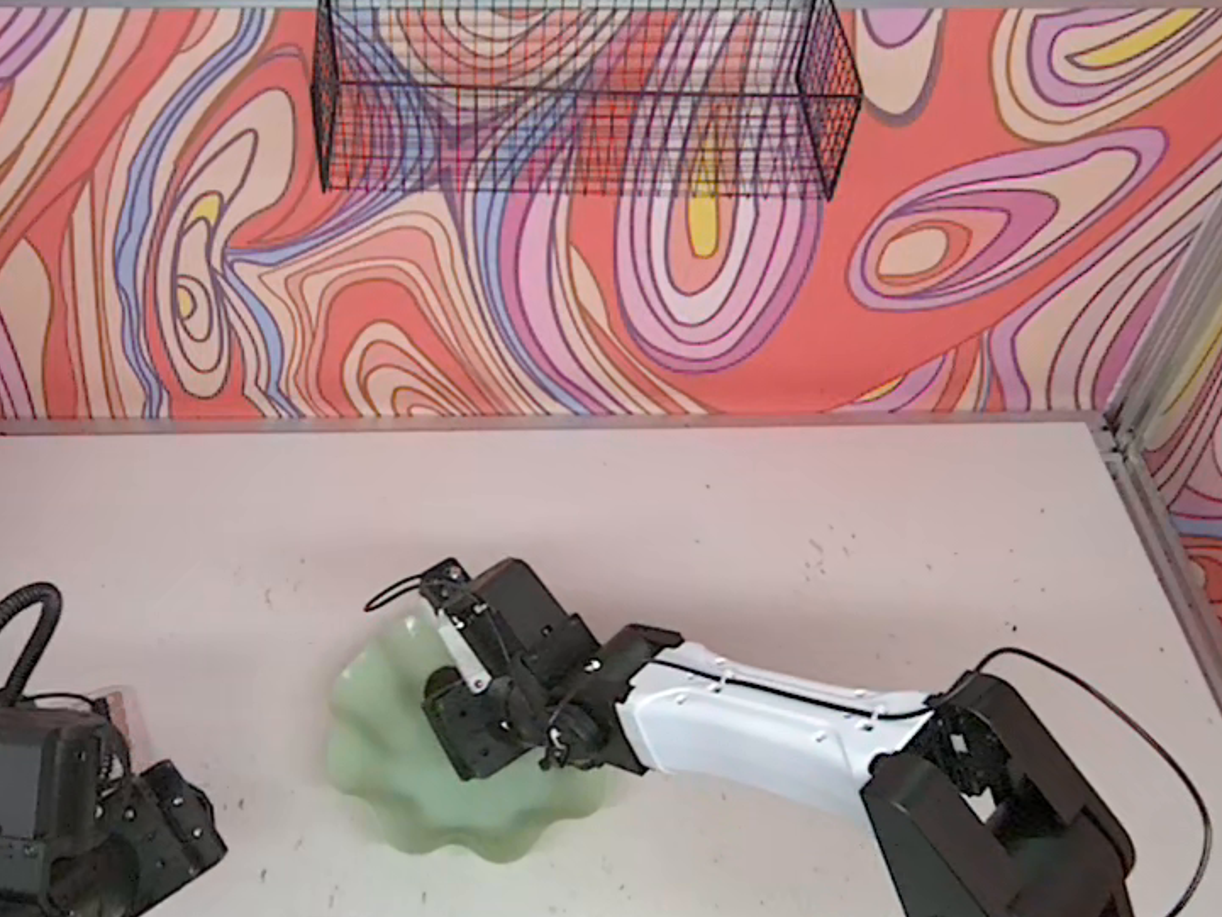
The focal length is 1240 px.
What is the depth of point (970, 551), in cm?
114.0
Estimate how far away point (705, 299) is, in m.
1.19
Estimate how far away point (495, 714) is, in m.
0.85
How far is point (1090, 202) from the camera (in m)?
1.10
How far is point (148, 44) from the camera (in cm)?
97.9
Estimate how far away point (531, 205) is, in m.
1.10
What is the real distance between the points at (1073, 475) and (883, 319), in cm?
24.7
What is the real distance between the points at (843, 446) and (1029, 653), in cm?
71.6
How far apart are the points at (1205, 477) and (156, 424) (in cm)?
102.1
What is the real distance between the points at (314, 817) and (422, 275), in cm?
50.7
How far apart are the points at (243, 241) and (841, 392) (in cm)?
61.2
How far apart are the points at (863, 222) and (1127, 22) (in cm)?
25.0
